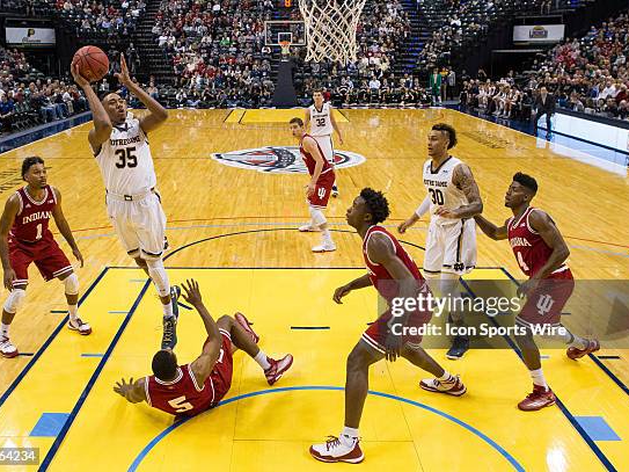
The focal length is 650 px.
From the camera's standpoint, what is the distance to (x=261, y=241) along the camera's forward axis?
8.56m

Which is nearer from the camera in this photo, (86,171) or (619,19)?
(86,171)

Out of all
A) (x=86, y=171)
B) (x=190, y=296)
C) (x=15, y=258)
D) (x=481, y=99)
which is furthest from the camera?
(x=481, y=99)

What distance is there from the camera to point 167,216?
9.87 m

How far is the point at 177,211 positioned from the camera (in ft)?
33.3

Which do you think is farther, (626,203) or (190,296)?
(626,203)

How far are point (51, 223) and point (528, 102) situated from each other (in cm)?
1715

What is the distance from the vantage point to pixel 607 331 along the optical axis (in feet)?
19.6

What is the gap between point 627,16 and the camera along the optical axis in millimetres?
25574

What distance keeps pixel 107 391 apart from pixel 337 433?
178 centimetres

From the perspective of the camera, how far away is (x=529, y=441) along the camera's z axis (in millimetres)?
4204

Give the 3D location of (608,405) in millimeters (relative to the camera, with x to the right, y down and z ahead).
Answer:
(2118, 1217, 4658)

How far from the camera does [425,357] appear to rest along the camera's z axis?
4505mm

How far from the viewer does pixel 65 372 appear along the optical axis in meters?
5.08

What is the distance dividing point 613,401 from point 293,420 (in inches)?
91.8

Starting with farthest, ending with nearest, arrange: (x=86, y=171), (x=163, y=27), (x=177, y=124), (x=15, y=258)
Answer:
1. (x=163, y=27)
2. (x=177, y=124)
3. (x=86, y=171)
4. (x=15, y=258)

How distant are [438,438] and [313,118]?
6400mm

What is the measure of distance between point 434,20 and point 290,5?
286 inches

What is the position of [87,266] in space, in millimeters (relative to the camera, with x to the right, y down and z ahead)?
(-2666, 354, 7591)

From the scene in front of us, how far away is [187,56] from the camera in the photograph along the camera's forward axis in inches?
1101

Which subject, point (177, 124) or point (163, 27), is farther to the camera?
point (163, 27)

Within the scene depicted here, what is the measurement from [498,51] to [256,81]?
37.5 ft

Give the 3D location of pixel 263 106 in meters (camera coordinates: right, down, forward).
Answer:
(-2.03, -5.16, 25.70)
